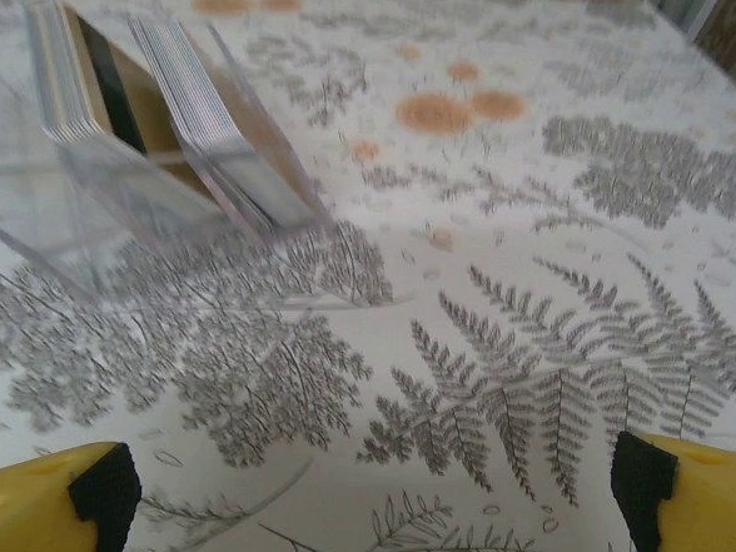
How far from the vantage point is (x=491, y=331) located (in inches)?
7.06

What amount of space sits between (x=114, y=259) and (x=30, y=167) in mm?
74

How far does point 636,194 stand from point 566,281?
0.08m

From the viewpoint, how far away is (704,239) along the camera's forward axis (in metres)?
0.22

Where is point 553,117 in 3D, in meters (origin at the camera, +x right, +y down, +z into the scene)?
(0.106, -0.091, 0.277)

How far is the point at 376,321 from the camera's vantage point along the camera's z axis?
178 mm

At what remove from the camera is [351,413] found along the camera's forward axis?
155mm

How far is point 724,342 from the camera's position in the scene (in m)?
0.18

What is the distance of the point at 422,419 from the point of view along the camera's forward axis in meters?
0.15

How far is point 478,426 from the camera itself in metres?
0.16

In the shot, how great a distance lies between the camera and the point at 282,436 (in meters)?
0.15

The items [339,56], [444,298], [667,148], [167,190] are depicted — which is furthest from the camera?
[339,56]

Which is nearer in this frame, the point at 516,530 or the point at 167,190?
the point at 516,530

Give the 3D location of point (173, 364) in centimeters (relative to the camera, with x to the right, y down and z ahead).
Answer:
(-6.4, 2.9, 16.1)

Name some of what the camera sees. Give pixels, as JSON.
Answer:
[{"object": "clear slotted stand", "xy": [154, 114]}]

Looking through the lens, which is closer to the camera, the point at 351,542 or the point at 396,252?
the point at 351,542

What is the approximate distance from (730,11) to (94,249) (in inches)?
19.24

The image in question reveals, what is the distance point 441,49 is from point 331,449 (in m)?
0.27
